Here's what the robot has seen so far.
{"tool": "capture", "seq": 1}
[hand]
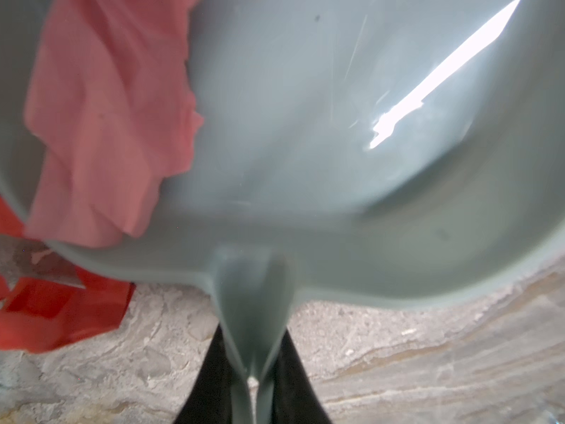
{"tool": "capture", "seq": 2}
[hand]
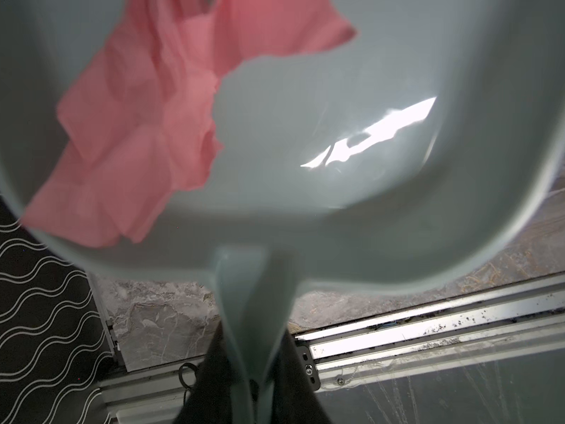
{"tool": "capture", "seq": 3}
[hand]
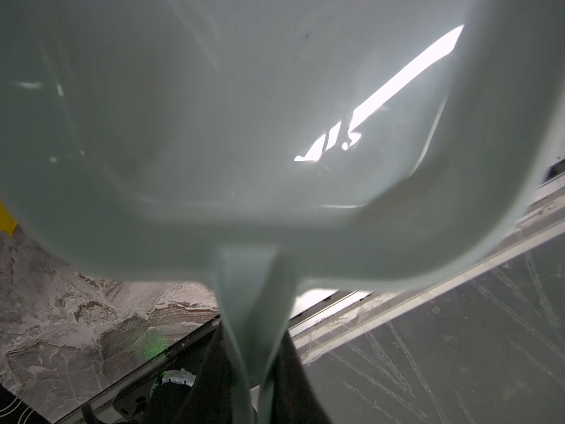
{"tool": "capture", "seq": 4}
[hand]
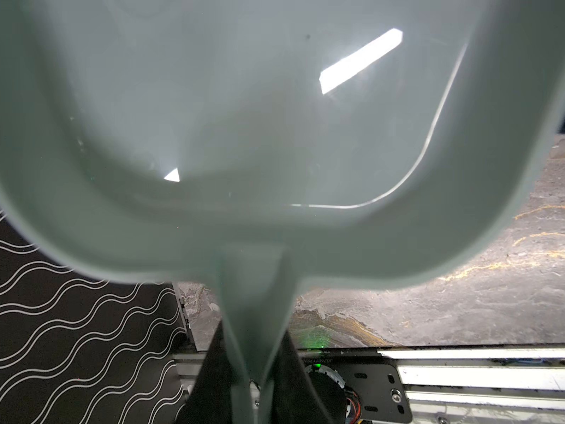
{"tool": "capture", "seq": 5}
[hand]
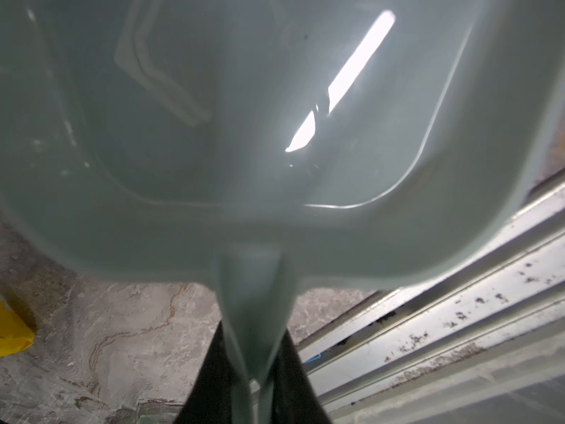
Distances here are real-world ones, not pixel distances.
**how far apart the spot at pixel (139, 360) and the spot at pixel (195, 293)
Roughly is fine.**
about 0.10m

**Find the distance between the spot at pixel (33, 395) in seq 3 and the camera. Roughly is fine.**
about 0.29m

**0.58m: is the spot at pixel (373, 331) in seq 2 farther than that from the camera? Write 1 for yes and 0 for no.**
0

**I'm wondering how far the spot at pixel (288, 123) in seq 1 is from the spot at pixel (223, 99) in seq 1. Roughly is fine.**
about 0.02m

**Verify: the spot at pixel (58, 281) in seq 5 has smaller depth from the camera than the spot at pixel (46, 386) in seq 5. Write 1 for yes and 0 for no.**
1

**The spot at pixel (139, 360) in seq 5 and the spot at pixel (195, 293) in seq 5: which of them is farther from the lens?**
the spot at pixel (139, 360) in seq 5

